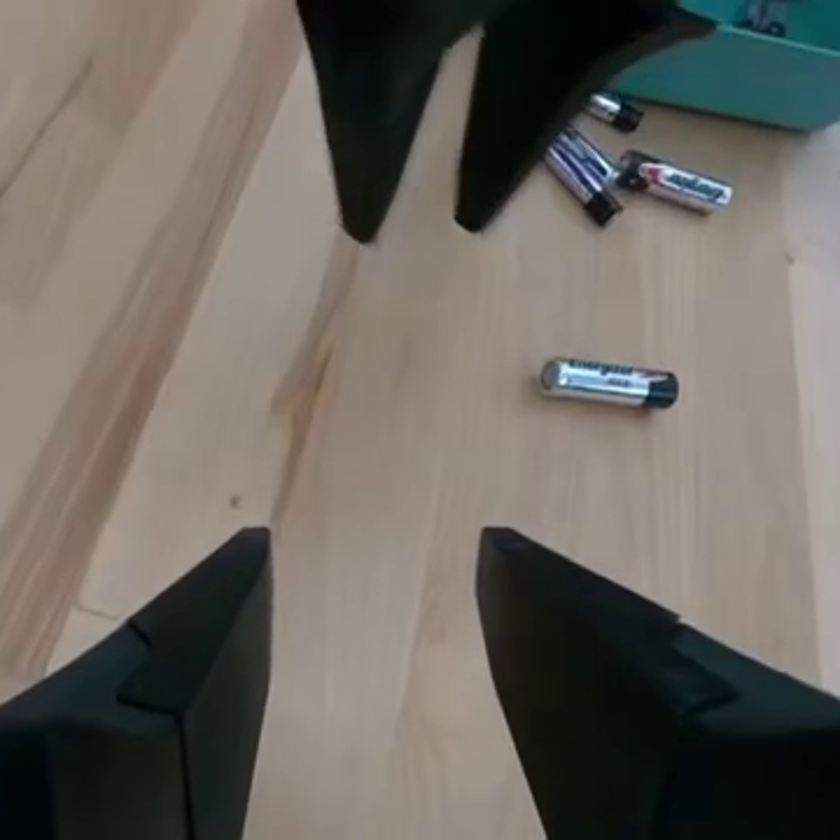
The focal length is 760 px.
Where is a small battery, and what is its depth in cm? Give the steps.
Location: (575, 376)
Endpoints: (542, 375), (677, 390)
Size in the image = sqrt((677 - 542)^2 + (390 - 375)^2) = 136 px
Actual size: about 5.2 cm
Distance from the camera = focal length * actual size / size in the image = 760 * 5.2 / 136 = 29.1 cm
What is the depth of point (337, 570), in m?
0.23
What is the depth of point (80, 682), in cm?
6.2
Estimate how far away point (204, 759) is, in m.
0.07
